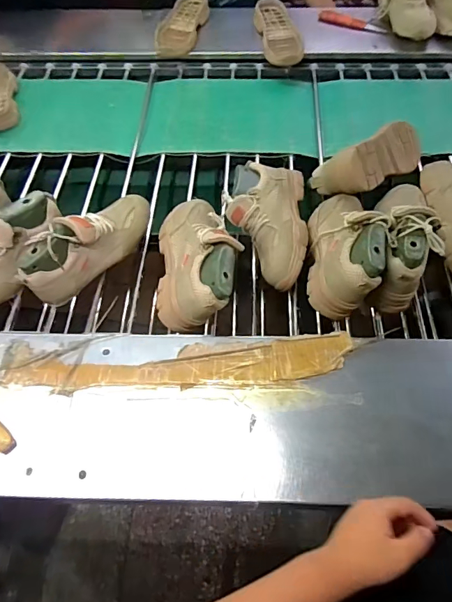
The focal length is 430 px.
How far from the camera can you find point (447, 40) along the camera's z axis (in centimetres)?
118.5

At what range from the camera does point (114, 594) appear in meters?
1.192

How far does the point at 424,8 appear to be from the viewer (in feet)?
3.644

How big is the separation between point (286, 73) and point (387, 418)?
975mm

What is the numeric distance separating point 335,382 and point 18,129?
98.8 centimetres

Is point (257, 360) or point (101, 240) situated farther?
point (101, 240)

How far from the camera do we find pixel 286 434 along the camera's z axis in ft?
1.996

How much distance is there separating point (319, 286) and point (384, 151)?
33.7cm

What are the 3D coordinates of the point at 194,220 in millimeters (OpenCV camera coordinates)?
(-57, -148, 792)

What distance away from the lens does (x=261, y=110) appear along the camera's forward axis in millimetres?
1072

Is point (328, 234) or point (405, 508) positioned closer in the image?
point (405, 508)

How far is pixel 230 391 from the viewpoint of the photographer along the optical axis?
639 millimetres

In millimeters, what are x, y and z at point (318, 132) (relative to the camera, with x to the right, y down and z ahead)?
(221, -403, 1017)

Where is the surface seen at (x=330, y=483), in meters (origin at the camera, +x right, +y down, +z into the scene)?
(0.139, 0.243, 0.576)

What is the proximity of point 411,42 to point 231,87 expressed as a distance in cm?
53.7

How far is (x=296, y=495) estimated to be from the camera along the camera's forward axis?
0.569 m

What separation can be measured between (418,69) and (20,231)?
111.4cm

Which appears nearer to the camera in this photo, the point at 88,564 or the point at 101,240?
the point at 101,240

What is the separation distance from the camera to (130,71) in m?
1.206

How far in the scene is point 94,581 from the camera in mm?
1203

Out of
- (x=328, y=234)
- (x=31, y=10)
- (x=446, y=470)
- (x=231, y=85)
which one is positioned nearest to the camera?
(x=446, y=470)

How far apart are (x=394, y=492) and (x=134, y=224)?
614 millimetres

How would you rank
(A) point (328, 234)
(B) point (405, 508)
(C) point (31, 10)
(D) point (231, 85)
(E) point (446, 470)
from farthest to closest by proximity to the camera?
(C) point (31, 10) > (D) point (231, 85) > (A) point (328, 234) > (E) point (446, 470) > (B) point (405, 508)
